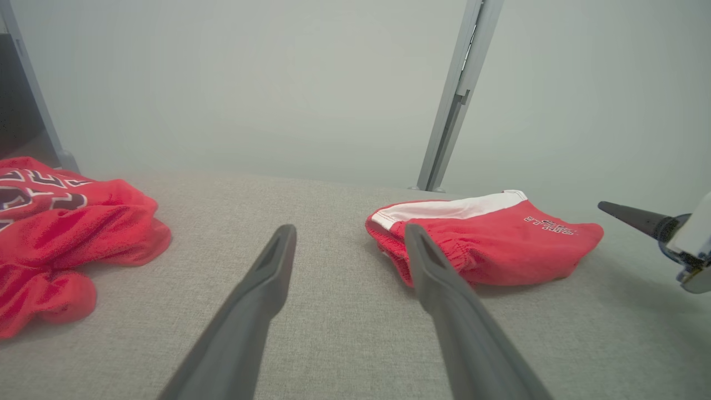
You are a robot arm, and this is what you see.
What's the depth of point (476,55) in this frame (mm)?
602 mm
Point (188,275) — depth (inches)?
9.2 in
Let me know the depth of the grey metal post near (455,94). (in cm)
64.9 cm
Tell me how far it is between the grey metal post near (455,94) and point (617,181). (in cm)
56.3 cm
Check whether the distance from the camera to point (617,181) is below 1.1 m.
Yes
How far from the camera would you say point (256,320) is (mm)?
69 mm
